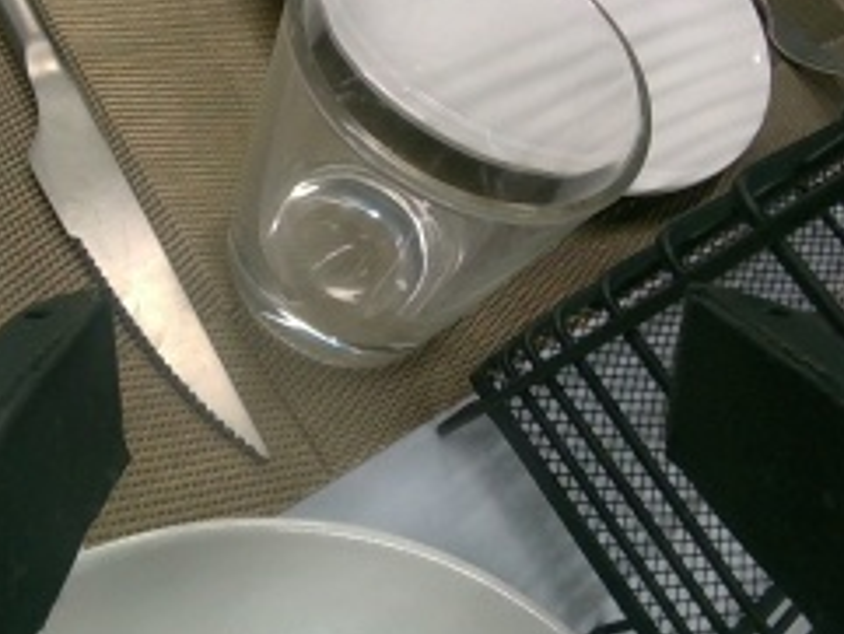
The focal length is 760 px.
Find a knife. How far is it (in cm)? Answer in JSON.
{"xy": [106, 215], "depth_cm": 19.3}
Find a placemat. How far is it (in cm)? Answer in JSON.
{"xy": [159, 89], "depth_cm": 22.0}
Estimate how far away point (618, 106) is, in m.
0.153
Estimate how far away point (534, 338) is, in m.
0.157
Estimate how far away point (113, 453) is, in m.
0.096
